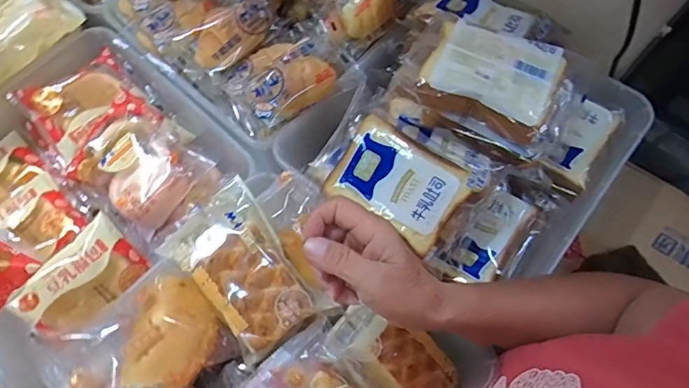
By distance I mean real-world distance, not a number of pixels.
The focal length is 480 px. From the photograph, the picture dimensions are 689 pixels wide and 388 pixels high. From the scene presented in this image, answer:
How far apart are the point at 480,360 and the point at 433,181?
0.155 meters

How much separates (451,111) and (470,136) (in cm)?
2.9

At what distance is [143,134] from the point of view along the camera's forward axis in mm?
512

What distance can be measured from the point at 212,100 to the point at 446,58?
0.251 meters

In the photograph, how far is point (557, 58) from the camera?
357 mm

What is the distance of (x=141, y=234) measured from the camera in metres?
0.501

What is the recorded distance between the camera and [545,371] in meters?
0.294

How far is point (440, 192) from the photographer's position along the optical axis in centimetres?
38.8

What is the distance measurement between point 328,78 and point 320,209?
18.0 centimetres

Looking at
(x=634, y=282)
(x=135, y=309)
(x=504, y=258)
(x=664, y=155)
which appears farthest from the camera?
(x=664, y=155)

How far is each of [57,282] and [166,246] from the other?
0.118m

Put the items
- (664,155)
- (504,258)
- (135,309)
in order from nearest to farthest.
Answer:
(135,309), (504,258), (664,155)

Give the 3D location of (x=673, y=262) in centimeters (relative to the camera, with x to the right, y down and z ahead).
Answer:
(30.0, 6.3, 43.5)

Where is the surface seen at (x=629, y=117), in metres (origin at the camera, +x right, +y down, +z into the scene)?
(0.234, -0.063, 0.392)

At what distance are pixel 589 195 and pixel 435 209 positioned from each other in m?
0.129

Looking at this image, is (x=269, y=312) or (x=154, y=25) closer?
(x=269, y=312)

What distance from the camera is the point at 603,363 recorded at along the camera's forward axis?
0.267 m

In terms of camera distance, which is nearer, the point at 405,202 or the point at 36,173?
the point at 405,202

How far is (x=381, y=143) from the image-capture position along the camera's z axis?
1.292 ft

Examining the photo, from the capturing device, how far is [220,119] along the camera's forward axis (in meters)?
0.488

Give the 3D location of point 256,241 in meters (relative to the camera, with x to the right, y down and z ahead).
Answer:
(-0.072, 0.039, 0.390)

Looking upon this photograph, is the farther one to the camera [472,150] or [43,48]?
[43,48]

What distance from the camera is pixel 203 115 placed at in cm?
49.1
